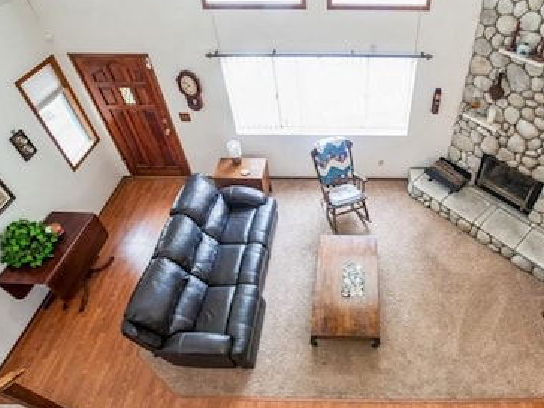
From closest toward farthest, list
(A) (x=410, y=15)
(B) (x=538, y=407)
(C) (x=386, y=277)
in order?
(B) (x=538, y=407) → (A) (x=410, y=15) → (C) (x=386, y=277)

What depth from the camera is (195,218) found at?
4636mm

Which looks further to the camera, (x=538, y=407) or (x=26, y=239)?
(x=26, y=239)

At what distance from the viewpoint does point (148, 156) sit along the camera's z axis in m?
6.27

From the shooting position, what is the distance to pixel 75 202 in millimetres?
5646

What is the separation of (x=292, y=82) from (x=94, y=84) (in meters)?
2.73

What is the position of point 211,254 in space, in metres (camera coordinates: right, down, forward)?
(-0.63, 0.58, 4.56)

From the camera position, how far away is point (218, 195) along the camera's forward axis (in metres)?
5.03

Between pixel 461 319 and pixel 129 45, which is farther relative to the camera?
pixel 129 45

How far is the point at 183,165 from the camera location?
20.5ft

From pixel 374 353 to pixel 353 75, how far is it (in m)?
3.42

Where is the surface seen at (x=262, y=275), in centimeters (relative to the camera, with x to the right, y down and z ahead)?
(-4, 85, 449)

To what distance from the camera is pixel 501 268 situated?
4.07 meters

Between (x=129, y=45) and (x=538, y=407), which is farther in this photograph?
(x=129, y=45)

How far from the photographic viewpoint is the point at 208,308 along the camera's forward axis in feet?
13.5

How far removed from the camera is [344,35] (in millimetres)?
4052

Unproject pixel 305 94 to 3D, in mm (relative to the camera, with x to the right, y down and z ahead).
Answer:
(525, -1543, 4861)

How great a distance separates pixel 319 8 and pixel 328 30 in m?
0.27

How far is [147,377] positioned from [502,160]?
4883 millimetres

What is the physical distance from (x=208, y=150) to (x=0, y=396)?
3.50m

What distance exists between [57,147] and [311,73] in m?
3.43

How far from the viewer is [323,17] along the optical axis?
13.0 ft

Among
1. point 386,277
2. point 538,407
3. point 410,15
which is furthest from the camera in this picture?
point 386,277
